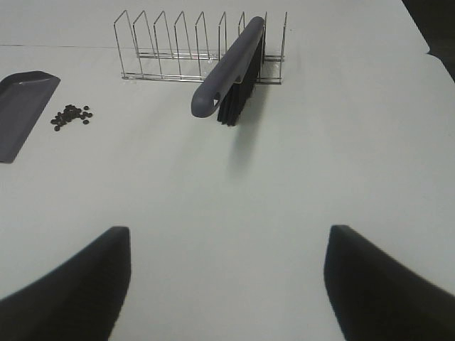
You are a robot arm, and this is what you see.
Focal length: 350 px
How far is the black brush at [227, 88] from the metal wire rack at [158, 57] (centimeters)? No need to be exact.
29 cm

